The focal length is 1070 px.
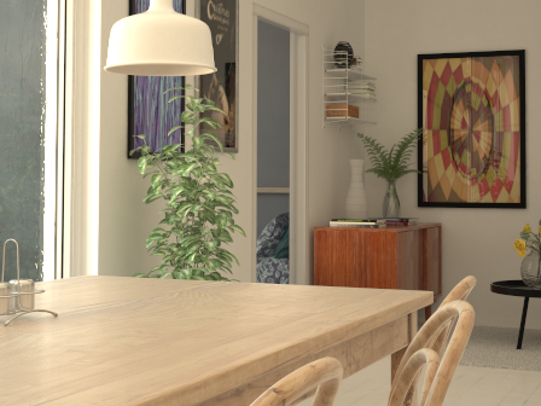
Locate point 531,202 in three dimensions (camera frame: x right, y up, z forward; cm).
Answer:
(185, 1, 772)

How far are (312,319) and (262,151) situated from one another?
21.7 ft

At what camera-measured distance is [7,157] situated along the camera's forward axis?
161 inches

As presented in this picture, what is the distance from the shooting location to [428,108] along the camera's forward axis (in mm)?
7955

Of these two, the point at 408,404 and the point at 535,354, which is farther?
the point at 535,354

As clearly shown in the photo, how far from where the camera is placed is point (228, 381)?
137cm

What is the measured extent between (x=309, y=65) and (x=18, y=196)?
3.20 metres

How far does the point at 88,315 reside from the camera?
1.89m

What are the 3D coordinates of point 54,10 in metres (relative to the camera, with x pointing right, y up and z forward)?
(-0.89, 0.80, 4.37)

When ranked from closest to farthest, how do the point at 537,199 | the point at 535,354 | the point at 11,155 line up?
1. the point at 11,155
2. the point at 535,354
3. the point at 537,199

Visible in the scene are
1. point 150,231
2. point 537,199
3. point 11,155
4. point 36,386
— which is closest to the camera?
point 36,386

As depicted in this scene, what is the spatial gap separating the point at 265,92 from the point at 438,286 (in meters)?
2.02

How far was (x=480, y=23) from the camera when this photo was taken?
7.82m

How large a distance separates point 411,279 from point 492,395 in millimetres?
1922

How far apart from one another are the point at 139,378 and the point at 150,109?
3.67 metres

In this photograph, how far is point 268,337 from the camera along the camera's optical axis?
1.66 m

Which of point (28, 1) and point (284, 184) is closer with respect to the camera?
point (28, 1)

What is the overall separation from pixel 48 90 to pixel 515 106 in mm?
4312

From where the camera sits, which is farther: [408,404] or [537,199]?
[537,199]

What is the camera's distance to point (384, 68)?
809 cm

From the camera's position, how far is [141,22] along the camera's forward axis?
2.06 m

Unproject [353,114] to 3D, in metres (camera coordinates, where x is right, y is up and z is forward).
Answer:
(0.56, 0.61, 7.32)

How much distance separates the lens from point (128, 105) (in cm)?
471
